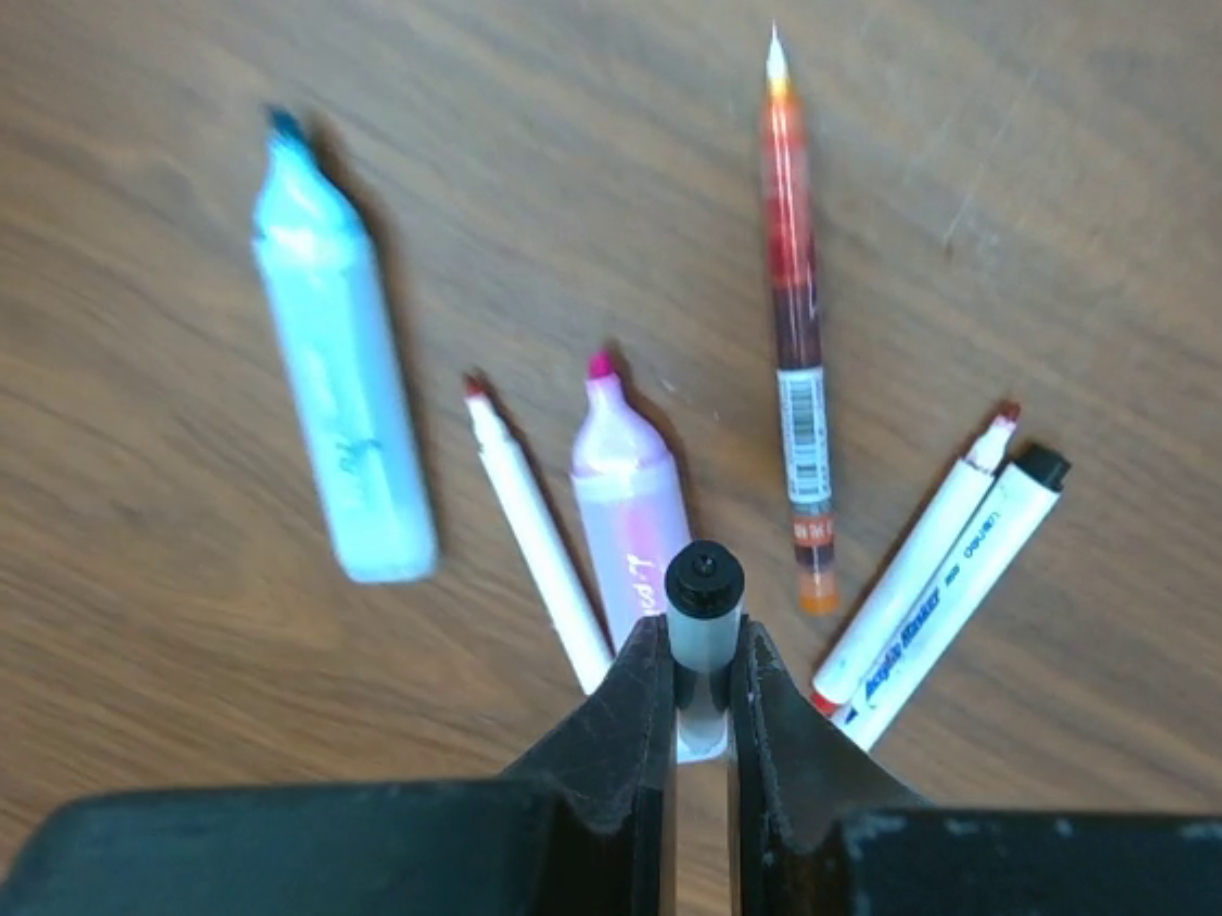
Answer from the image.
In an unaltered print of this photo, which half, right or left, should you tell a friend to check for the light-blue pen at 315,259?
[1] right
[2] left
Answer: [2]
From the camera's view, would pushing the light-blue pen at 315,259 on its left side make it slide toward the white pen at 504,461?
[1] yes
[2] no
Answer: [1]
